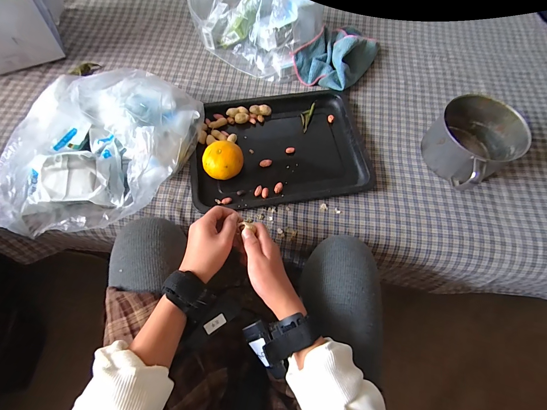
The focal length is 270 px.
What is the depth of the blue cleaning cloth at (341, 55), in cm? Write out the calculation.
Edges: (292, 56), (376, 55)
Real size ≈ 17.0 cm
Size in the image = √((376 − 292)² + (56 − 55)²) = 84 px
Distance = focal length × real size / size in the image = 270 × 17.0 / 84 = 54.6 cm
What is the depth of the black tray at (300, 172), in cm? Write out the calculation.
Edges: (189, 169), (366, 150)
Real size ≈ 31.9 cm
Size in the image = √((366 − 189)² + (169 − 150)²) = 178 px
Distance = focal length × real size / size in the image = 270 × 31.9 / 178 = 48.4 cm
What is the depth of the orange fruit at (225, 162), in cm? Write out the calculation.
Edges: (201, 160), (243, 160)
Real size ≈ 6.9 cm
Size in the image = 243 − 201 = 42 px
Distance = focal length × real size / size in the image = 270 × 6.9 / 42 = 44.4 cm
